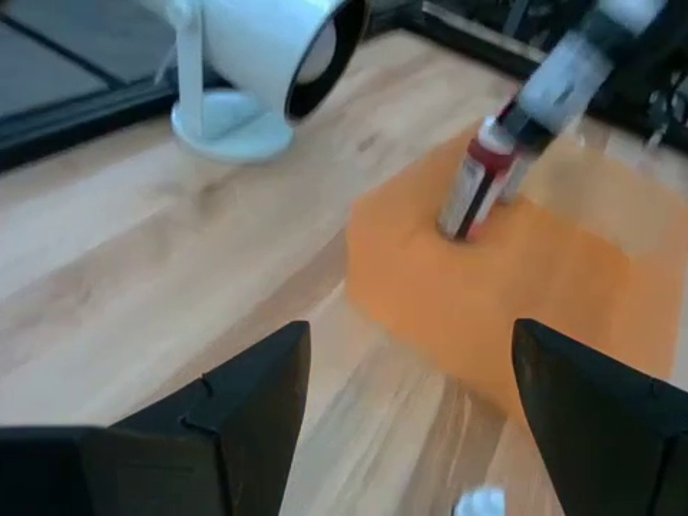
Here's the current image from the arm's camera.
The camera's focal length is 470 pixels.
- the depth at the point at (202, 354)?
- It's 27.0 cm away.
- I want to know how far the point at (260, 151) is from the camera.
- Somewhere near 40.6 cm.
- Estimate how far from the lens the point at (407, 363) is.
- Maybe 28.9 cm.
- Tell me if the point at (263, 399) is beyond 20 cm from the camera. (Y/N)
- N.
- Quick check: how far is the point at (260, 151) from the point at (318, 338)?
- Roughly 19.1 cm.
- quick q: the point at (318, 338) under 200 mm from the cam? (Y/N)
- N.
